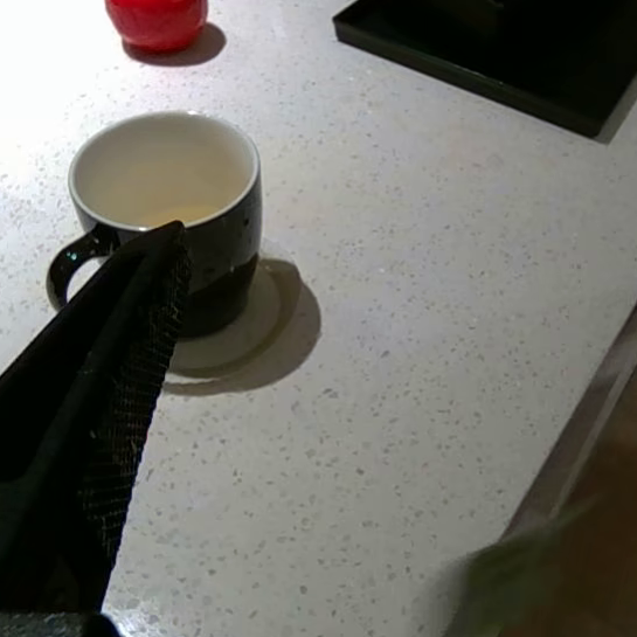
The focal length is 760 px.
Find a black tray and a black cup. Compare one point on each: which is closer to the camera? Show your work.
Black tray: at (558, 75), depth: about 60.6 cm
Black cup: at (163, 171), depth: about 39.9 cm
Depths: 39.9 < 60.6
Closer to the camera: black cup
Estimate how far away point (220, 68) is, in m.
0.59
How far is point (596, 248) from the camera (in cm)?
49.5
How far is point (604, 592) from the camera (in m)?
1.12
